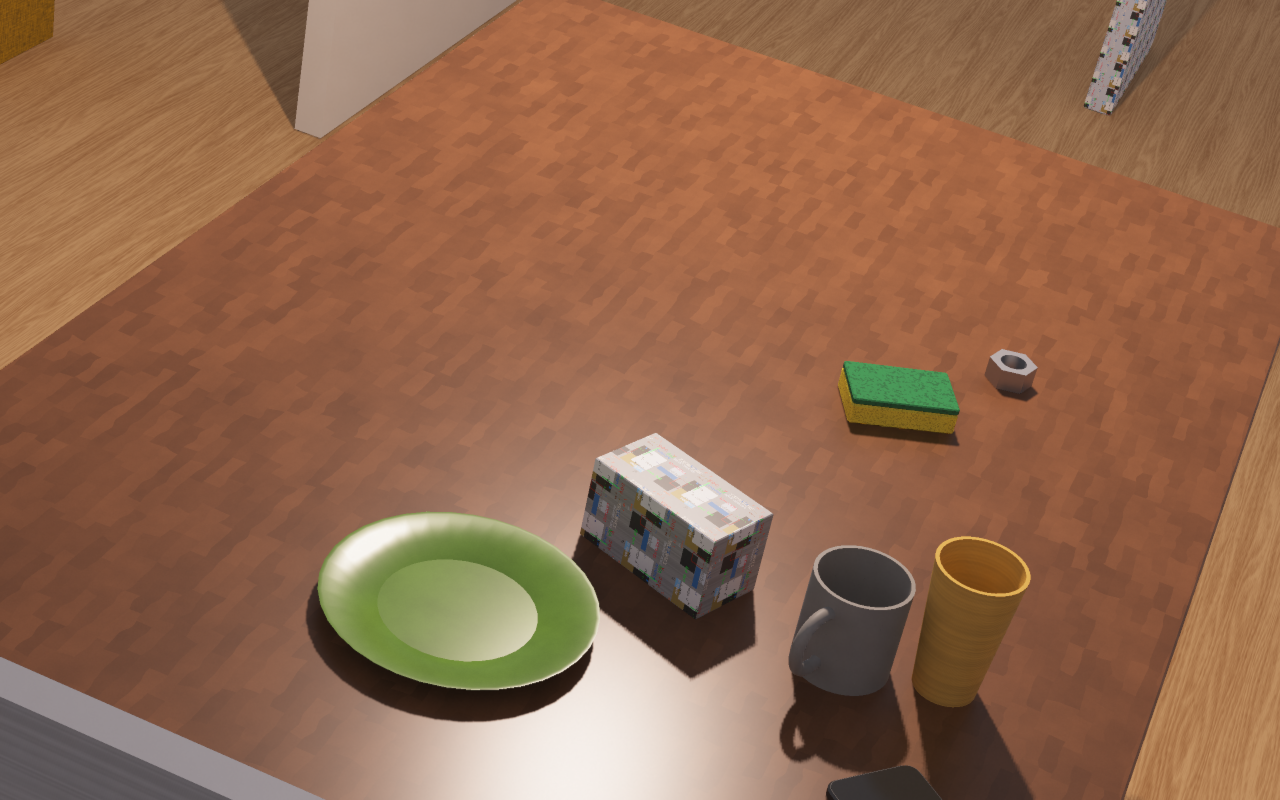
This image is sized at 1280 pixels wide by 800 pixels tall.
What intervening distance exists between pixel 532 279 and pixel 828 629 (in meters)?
0.575

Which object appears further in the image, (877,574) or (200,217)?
(200,217)

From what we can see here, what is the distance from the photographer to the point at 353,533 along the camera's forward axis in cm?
167.0

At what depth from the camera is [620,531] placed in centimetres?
171.3

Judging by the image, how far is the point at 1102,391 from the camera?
2.085 metres

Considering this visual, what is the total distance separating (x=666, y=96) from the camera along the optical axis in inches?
96.63

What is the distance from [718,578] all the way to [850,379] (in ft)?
1.149

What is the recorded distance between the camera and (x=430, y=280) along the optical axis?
6.665 ft

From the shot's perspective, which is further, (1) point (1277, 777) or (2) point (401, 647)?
(1) point (1277, 777)

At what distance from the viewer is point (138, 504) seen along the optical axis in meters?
1.678

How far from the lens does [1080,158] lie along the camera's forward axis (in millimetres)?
4644

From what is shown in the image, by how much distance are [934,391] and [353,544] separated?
0.576 metres

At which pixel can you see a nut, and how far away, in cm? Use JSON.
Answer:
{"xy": [1010, 371], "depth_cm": 204.3}

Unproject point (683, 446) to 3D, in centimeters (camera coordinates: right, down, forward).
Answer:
(3.6, 3.9, 187.9)

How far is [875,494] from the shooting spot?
1.871 meters

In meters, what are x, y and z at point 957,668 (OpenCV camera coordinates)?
(0.229, 0.193, 1.628)

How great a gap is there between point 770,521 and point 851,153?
0.818m

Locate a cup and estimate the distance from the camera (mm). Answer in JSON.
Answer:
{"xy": [966, 617], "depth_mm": 1599}
